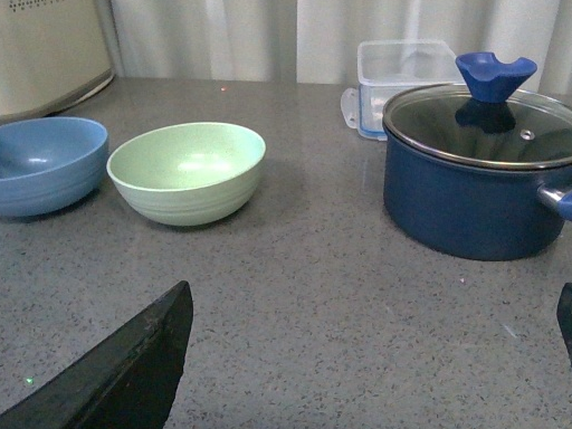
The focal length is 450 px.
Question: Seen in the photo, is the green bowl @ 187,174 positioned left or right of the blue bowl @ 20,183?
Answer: Right

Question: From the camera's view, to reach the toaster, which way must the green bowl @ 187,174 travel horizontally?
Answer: Left

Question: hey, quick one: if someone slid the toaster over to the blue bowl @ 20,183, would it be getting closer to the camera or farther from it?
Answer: Closer

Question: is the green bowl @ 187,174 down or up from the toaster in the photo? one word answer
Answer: Down

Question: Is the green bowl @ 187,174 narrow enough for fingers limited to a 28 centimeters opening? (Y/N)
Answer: Y

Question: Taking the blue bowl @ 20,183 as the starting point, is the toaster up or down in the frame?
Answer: Up

